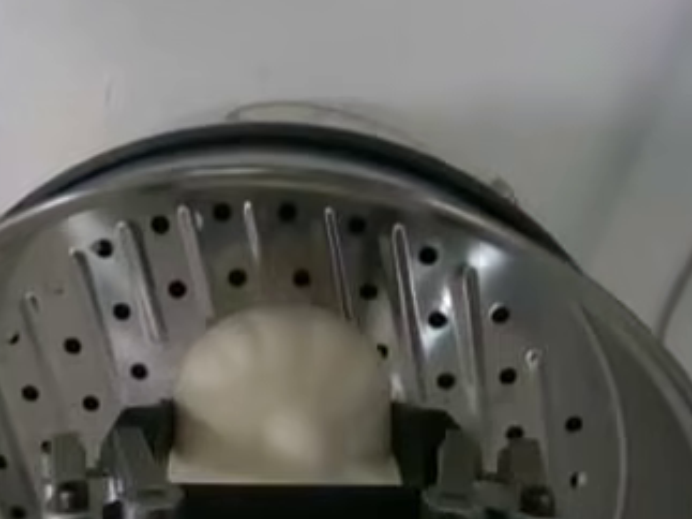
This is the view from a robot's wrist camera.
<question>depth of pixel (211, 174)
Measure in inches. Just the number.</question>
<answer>6.9</answer>
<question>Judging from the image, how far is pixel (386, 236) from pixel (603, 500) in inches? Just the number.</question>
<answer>5.4</answer>
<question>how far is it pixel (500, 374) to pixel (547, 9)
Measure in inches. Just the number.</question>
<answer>8.0</answer>
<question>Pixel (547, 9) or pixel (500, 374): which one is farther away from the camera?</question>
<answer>pixel (547, 9)</answer>
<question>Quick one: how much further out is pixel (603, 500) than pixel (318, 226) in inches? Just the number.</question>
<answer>1.5</answer>
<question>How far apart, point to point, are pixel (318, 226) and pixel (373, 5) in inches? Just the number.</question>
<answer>6.6</answer>
